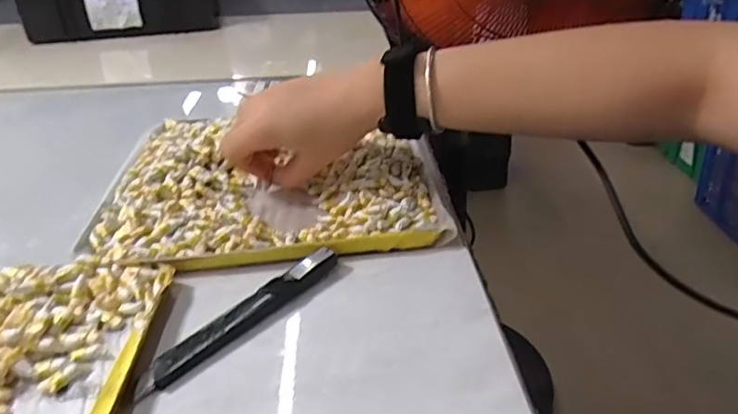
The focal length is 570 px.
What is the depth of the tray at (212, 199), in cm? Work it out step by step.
Edges: (82, 230), (454, 230)
Actual size ≈ 29.1 cm
Size in pixels = 454 - 82 = 372 px
Depth = focal length · actual size / size in pixels = 570 · 29.1 / 372 = 44.6 cm
